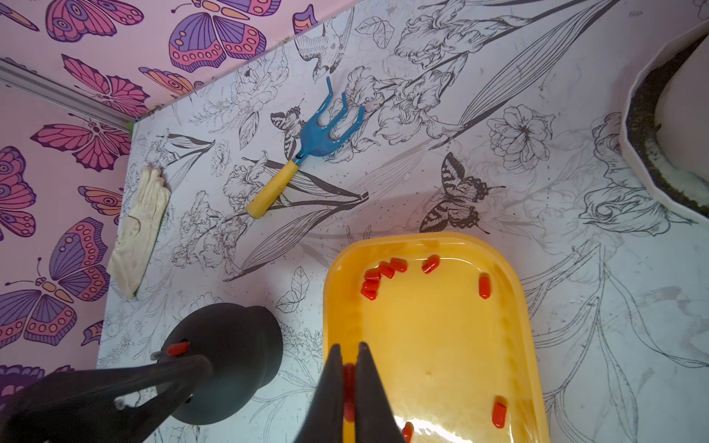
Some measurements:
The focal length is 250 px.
Need the left-right offset of the yellow handle wrt the fingertips.
12.5 centimeters left
In this image, how far are the gripper's fingertips from the yellow tray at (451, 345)?
19.1 centimeters
How far must the end effector move forward until its tips are level with the yellow handle?
27.6 centimeters
